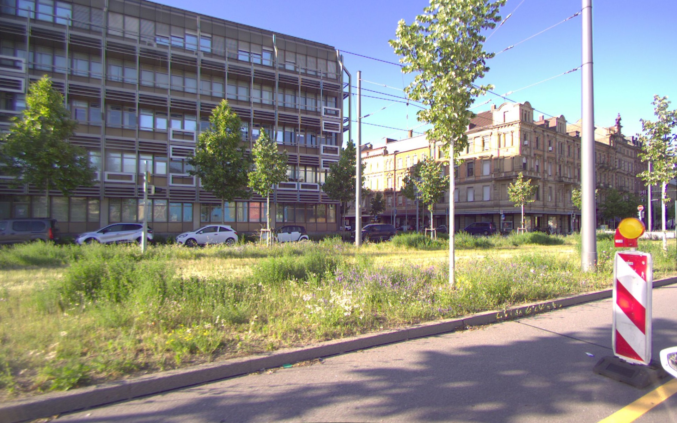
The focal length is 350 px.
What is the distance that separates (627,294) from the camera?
3545mm

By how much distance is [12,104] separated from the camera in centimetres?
2806

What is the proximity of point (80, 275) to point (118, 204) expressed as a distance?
1167 inches

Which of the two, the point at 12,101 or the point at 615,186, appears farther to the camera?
the point at 615,186

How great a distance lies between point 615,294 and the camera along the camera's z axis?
12.1ft

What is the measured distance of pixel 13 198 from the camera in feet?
92.0

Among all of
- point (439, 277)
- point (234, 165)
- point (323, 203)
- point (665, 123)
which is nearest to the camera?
point (439, 277)

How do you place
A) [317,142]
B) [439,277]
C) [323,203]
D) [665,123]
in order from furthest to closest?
[317,142] > [323,203] > [665,123] > [439,277]

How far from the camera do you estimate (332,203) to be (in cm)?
4047

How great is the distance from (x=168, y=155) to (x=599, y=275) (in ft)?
112

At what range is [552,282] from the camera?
287 inches

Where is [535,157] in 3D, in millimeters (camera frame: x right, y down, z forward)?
(31062, -8625, 55372)

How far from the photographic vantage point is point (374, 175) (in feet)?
249

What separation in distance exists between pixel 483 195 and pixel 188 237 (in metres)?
47.2

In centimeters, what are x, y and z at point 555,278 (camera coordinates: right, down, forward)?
(452, 131, 732)

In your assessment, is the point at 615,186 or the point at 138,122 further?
the point at 615,186

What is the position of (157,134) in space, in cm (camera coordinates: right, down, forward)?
(-1711, -716, 3241)

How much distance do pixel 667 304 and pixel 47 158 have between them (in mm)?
27843

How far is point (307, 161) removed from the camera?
3882 centimetres

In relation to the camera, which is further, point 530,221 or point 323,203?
point 530,221

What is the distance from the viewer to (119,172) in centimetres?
3103

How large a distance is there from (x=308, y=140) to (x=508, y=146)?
30738 millimetres

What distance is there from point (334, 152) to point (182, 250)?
26.4 metres
